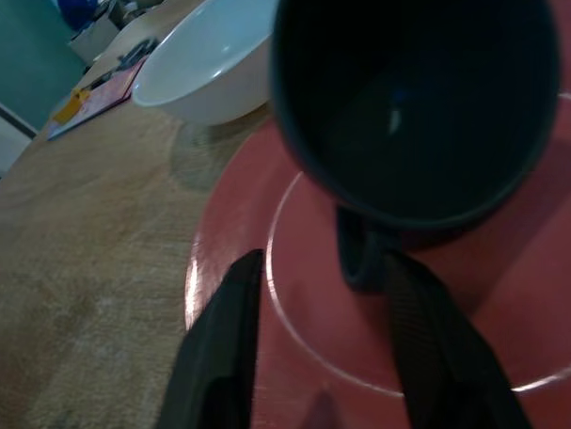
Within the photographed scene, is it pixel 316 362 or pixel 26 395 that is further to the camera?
pixel 26 395

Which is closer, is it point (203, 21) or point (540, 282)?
point (540, 282)

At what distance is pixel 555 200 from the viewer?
0.400 feet

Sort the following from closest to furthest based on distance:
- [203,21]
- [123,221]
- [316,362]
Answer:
[316,362]
[123,221]
[203,21]

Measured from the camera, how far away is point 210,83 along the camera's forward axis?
0.765ft

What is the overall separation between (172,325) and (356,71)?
0.138 meters

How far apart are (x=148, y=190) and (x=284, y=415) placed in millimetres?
205

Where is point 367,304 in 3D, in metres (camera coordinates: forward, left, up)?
(0.136, -0.029, -0.032)

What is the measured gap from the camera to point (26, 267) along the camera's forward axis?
0.314m

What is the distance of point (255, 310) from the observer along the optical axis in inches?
3.41

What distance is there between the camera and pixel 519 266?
0.381 feet

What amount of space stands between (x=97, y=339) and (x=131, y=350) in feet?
0.104

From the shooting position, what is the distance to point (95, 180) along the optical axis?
0.351m

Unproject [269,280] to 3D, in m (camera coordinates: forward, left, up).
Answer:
(0.162, 0.007, -0.028)

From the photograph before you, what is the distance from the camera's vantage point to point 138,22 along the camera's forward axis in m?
0.701

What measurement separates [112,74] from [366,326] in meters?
0.554

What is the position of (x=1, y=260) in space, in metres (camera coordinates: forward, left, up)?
(0.356, 0.265, -0.043)

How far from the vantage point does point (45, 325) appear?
0.242 meters

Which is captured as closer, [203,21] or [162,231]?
[162,231]

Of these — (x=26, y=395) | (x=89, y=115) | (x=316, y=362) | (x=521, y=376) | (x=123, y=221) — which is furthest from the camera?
(x=89, y=115)

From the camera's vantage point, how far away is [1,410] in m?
0.212

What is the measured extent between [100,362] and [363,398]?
0.471 ft

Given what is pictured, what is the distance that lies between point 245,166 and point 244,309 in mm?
140
